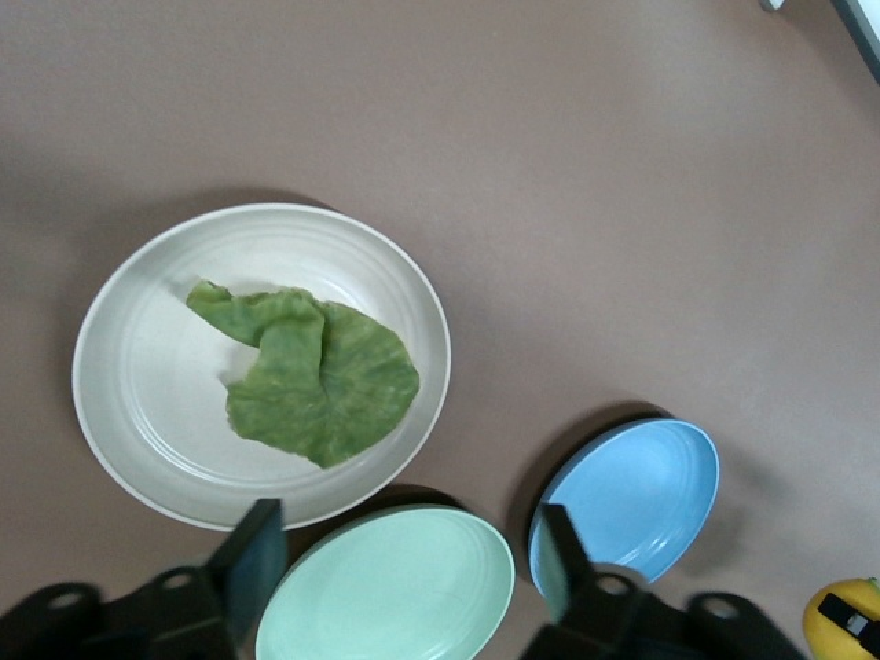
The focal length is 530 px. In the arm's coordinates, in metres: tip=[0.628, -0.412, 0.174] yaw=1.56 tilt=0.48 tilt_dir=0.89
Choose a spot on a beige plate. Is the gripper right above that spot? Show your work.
Beige plate: pixel (139, 332)
Spot straight below the gripper: (319, 353)
Gap right in the image: about -0.086 m
Gap up in the image: about 0.024 m
Image right, in the arm's axes = (cos(yaw), sin(yaw)) = (cos(1.56), sin(1.56)) = (0.011, 1.000)
Image up, in the arm's axes = (-sin(yaw), cos(yaw)) = (-1.000, 0.011)
Move = gap right * image right + gap up * image up = -0.086 * (0.011, 1.000) + 0.024 * (-1.000, 0.011) = (-0.025, -0.086) m
Goal = tip + move = (0.628, -0.412) + (-0.025, -0.086) = (0.603, -0.498) m
Distance to move = sqrt((-0.025)^2 + (-0.086)^2) = 0.090 m
Lined up (within 0.02 m)? 0.090 >= 0.02, so no
